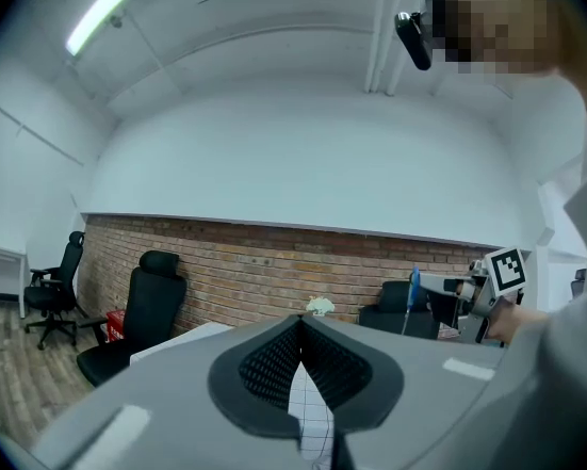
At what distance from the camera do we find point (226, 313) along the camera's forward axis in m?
0.943

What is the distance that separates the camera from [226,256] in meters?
1.032

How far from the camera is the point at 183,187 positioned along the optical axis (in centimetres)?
104.6

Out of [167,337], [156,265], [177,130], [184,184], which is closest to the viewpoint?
[167,337]

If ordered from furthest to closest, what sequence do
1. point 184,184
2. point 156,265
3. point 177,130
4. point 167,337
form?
1. point 177,130
2. point 184,184
3. point 156,265
4. point 167,337

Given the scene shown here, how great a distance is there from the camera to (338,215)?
0.883 m

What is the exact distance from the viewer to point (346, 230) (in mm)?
885

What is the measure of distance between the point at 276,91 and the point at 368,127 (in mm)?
914

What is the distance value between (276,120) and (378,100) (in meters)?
0.939

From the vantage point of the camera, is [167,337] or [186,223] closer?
[167,337]

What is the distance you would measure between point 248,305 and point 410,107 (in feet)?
6.941

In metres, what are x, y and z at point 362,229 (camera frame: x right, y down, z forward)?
(0.386, -0.030, 0.853)

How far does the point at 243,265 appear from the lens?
3.301 feet

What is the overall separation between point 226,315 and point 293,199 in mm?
851

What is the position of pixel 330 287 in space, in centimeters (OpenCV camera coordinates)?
(22.2, 31.4, 92.4)

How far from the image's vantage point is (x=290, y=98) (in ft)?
3.794

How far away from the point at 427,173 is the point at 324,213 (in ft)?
2.721

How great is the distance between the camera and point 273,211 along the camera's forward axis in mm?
926

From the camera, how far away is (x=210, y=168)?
1.054m

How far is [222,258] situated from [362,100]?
5.602 ft

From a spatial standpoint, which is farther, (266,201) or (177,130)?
(177,130)

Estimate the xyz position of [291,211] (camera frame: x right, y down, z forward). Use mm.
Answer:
(-13, -135, 915)
